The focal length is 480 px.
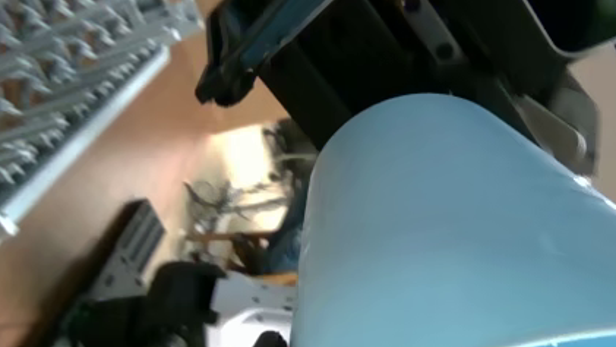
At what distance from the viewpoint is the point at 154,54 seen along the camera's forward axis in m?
0.693

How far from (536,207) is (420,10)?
0.108 meters

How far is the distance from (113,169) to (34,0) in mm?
209

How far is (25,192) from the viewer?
412 millimetres

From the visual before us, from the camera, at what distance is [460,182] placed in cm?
8.0

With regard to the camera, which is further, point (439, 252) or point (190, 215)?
point (190, 215)

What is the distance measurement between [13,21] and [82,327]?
310mm

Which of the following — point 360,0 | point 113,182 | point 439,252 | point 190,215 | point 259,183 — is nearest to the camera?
point 439,252

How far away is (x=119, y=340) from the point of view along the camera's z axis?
1.370 feet

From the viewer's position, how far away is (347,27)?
16.7 cm

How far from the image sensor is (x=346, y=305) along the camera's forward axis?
6.7 cm

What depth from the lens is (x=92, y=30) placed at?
22.49 inches

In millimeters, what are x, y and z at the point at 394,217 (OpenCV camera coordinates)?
(14, 7, 76)

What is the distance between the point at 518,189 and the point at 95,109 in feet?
1.794

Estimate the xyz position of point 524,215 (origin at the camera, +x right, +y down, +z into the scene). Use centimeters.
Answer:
(3.1, 0.6, 6.8)

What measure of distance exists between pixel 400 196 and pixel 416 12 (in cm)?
10.1

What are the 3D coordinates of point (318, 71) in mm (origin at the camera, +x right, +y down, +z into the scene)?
(3, -36, 170)

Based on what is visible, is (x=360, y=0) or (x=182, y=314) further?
(x=182, y=314)

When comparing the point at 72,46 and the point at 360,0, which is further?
the point at 72,46

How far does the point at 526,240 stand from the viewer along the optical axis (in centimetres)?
6.3

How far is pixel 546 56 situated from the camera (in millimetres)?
159

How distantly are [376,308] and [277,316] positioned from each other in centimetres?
37.2

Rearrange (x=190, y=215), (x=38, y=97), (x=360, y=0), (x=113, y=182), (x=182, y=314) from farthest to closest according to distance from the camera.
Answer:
(x=190, y=215) > (x=113, y=182) > (x=38, y=97) > (x=182, y=314) > (x=360, y=0)
